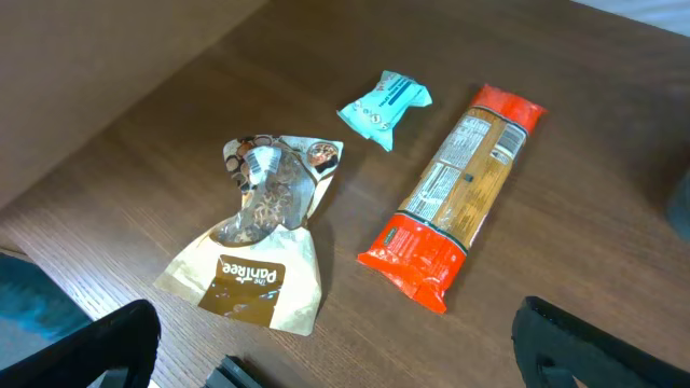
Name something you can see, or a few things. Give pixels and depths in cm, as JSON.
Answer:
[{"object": "pasta", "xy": [458, 194], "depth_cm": 38.0}, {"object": "teal packet", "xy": [385, 106], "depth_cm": 43.0}, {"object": "pouch", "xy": [264, 243], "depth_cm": 35.8}]

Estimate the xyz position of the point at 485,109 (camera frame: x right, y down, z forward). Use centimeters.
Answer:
(17.5, -10.7, 43.7)

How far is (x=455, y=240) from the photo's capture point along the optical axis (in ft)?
1.166

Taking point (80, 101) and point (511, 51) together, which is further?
point (511, 51)

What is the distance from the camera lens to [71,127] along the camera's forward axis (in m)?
0.447

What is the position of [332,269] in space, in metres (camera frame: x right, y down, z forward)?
(-0.015, 0.081, 0.375)

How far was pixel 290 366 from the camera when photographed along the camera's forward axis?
1.084ft

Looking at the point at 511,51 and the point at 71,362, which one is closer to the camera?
the point at 71,362

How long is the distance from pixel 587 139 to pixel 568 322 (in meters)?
0.469

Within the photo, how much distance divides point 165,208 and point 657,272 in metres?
0.550

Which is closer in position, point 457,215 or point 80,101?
point 457,215

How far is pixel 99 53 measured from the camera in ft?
1.421

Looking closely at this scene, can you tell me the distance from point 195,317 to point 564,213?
420mm

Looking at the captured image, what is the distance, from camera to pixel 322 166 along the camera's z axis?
417 mm

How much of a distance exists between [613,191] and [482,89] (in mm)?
200

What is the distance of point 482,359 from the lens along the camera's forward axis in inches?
12.96

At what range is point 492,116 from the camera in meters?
0.430

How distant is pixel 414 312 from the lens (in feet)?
1.154
